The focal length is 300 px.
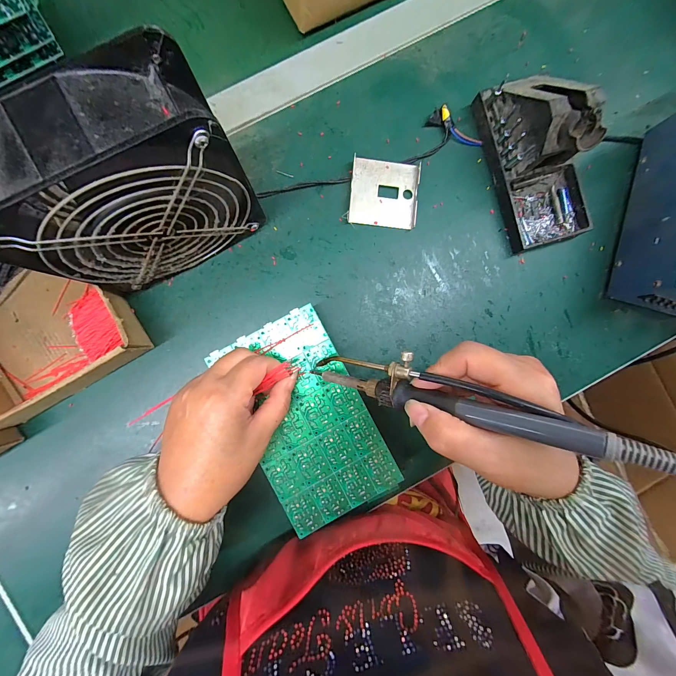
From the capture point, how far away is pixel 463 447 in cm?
16.0

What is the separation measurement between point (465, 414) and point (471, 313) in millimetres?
171

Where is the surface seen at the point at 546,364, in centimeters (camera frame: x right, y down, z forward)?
(22.2, 2.8, 31.4)

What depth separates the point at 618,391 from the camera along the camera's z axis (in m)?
0.77

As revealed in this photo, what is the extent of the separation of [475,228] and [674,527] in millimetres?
981

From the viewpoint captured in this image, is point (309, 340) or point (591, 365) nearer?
point (309, 340)

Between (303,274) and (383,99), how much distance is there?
0.654ft

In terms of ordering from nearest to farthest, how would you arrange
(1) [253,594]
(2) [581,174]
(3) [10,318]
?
(1) [253,594], (3) [10,318], (2) [581,174]

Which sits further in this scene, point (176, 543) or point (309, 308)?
point (309, 308)

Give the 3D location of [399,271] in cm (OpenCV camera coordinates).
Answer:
(6.3, -6.9, 30.6)

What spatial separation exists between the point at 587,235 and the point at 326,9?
354 millimetres

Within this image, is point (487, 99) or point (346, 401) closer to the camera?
point (346, 401)

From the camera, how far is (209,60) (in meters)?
0.31

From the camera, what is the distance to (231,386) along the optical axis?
0.19m

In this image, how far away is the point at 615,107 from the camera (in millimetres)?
326

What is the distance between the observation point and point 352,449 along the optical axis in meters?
0.26

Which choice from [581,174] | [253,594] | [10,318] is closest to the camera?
[253,594]

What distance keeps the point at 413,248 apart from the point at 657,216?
228mm

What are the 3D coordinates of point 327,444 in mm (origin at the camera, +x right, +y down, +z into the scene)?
(-9, 93, 259)

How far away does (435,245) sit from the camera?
308mm

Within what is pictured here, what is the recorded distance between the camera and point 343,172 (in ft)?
0.99

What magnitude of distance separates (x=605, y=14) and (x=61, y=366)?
0.68 meters

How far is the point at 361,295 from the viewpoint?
0.996 feet
